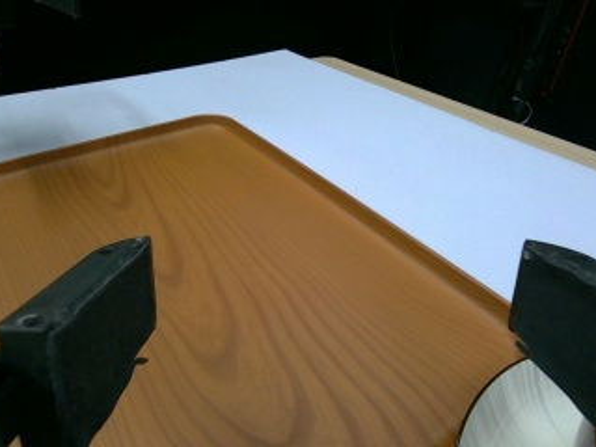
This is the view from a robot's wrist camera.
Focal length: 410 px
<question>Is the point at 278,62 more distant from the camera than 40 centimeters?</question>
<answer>yes</answer>
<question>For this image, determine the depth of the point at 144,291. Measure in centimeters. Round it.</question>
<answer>approximately 8 centimeters</answer>
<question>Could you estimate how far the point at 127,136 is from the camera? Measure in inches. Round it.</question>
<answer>approximately 16 inches</answer>
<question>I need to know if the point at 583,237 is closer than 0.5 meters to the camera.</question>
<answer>yes</answer>
